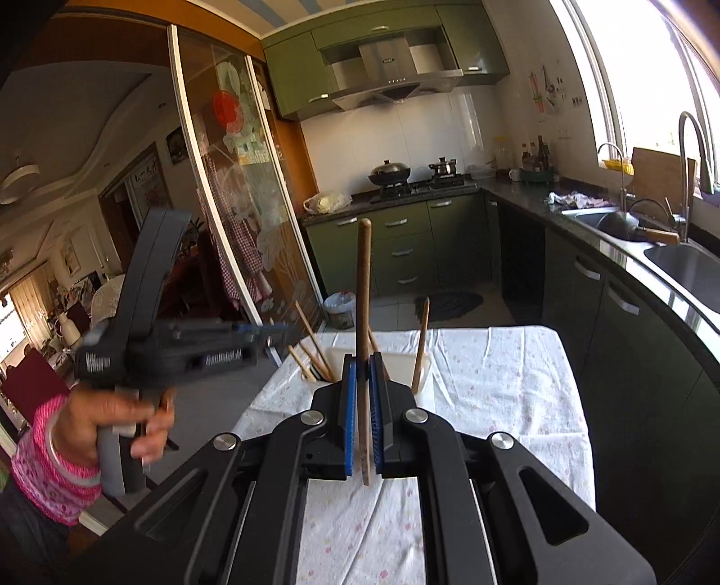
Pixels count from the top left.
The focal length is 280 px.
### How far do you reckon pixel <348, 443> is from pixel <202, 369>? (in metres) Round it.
About 0.10 metres.

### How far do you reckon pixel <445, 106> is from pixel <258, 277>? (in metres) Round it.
About 1.99 metres.

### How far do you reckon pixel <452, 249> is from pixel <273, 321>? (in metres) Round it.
About 1.29 metres.

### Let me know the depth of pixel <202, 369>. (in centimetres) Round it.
About 13 centimetres.

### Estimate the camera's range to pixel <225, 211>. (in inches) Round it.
About 46 inches.

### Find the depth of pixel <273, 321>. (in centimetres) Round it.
About 145 centimetres.

